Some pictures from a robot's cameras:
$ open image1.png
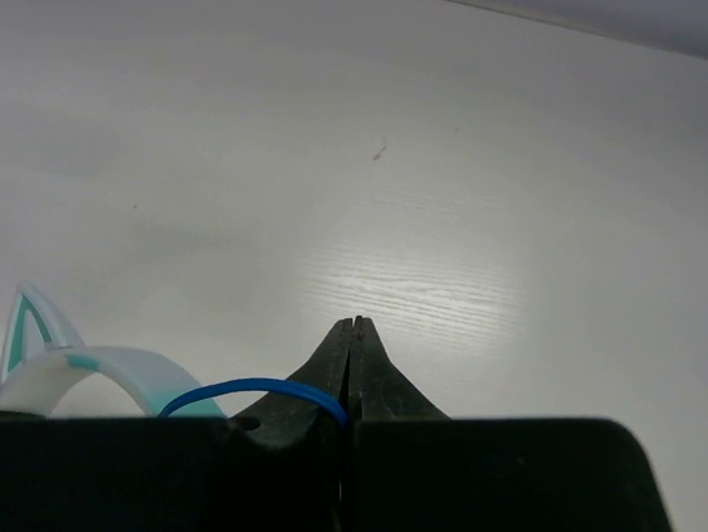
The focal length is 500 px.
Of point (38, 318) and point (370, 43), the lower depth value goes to point (38, 318).
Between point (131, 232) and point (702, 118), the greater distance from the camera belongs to point (702, 118).
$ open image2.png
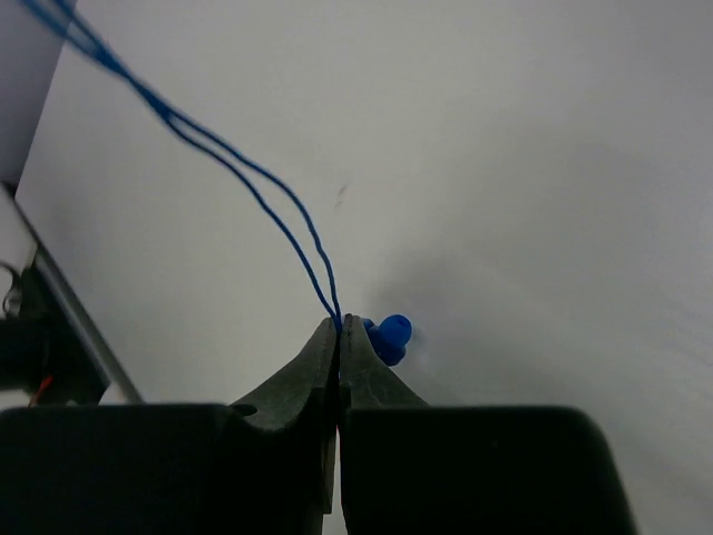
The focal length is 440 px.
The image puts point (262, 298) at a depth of 24 cm.
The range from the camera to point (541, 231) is 16 cm.
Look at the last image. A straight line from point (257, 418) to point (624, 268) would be 13 cm long.
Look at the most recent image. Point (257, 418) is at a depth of 7 cm.
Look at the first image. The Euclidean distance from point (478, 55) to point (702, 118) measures 25 cm.
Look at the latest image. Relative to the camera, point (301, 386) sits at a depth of 9 cm.
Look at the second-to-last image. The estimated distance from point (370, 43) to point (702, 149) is 36 cm.
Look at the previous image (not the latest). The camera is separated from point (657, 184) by 48 cm.
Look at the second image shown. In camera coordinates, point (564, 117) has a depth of 16 cm.
